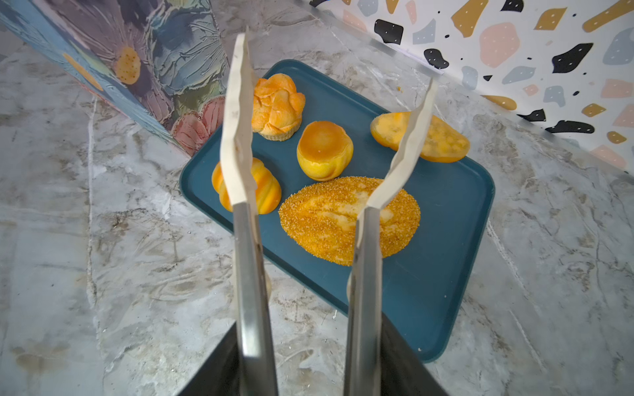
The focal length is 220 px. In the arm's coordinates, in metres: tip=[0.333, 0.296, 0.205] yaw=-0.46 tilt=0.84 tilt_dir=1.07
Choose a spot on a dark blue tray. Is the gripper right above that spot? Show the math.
Dark blue tray: pixel (446, 223)
Where the gripper would land: (302, 301)
Error right in the picture ≈ 0.196 m
Error up in the picture ≈ 0.091 m
Picture right, in the arm's axes = (cos(yaw), sin(yaw)) = (cos(-0.46), sin(-0.46)) = (0.896, -0.444)
Picture up, in the arm's axes = (-sin(yaw), cos(yaw)) = (0.444, 0.896)
Move = error right * picture right + error up * picture up = 0.196 * (0.896, -0.444) + 0.091 * (0.444, 0.896) = (0.216, -0.005) m
Target = tip + move = (0.333, 0.296) + (0.216, -0.005) = (0.549, 0.291) m
Length of the move = sqrt(0.216^2 + (-0.005)^2) = 0.216 m
Lined up (within 0.02 m)? 0.216 >= 0.02, so no
